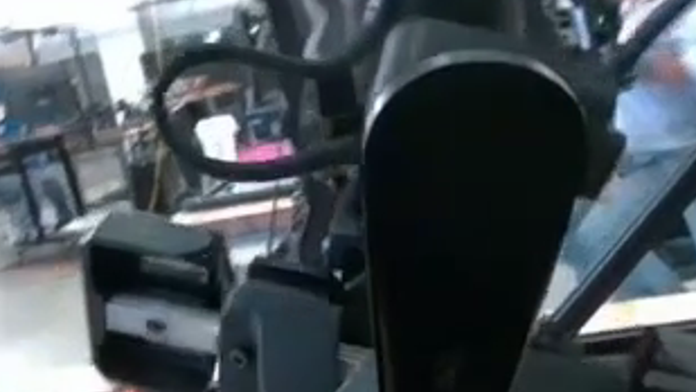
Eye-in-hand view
The point at (75, 113) is how far from the camera? Use centimetres. No need to be exact.
Approx. 494 centimeters

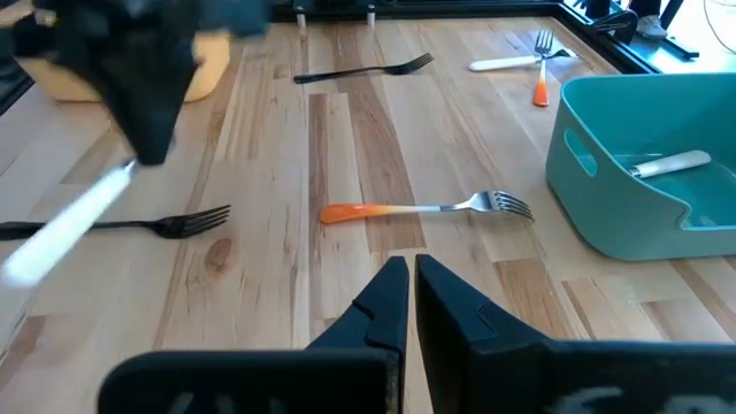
The point at (469, 208) is how far from the camera? Use centimetres. No need to be exact.
Approx. 30 centimeters

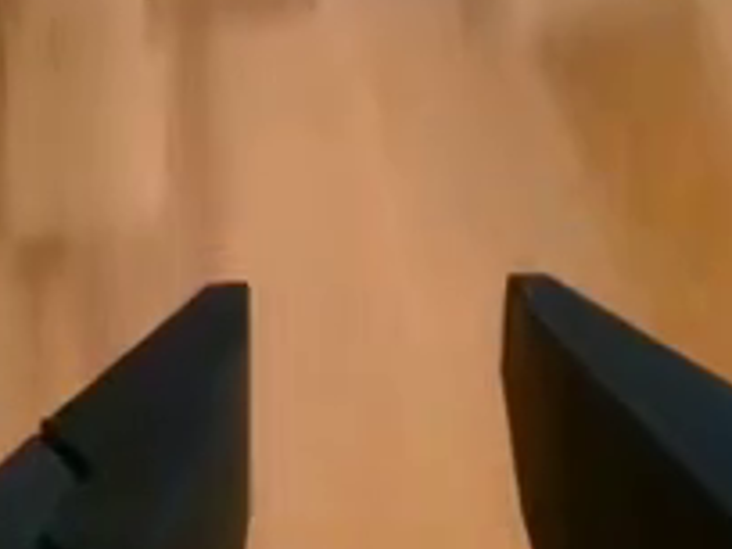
The point at (425, 109) is how far from the camera? Use centimetres. No need to be exact.
Approx. 26 centimeters

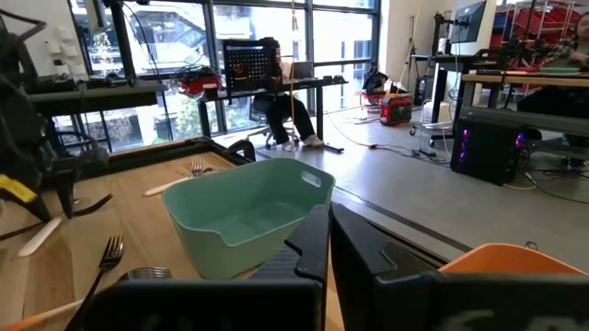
The point at (408, 174) is how far from the camera? Use centimetres. No need to be exact.
Approx. 281 centimeters

